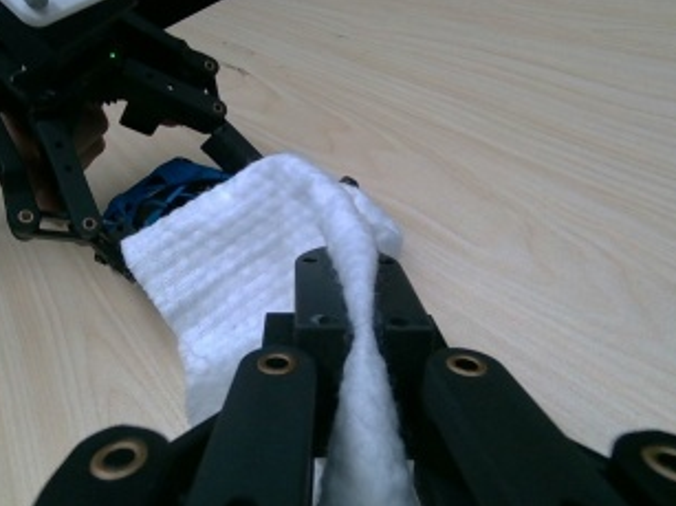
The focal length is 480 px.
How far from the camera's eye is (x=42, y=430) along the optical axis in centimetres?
18.9

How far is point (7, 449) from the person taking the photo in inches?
7.30

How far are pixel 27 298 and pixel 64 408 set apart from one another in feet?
0.283

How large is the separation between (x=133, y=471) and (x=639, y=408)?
160 mm

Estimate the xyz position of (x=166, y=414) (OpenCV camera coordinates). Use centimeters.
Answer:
(-6.8, 6.4, 18.4)

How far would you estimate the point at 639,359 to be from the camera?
168 mm

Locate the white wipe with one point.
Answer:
(247,260)

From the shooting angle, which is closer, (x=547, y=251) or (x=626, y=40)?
(x=547, y=251)

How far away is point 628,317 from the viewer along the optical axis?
7.06 inches

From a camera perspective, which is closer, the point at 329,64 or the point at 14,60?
the point at 14,60

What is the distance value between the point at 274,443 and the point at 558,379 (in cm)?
14.2

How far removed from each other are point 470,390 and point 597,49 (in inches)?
12.20

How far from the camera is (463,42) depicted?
34.3 centimetres

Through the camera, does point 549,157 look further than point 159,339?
Yes

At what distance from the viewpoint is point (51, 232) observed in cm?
17.7

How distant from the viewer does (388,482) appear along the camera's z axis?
0.069 m

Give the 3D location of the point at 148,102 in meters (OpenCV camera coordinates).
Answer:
(-0.088, -0.070, 0.214)

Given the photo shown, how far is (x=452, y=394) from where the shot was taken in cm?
6.4
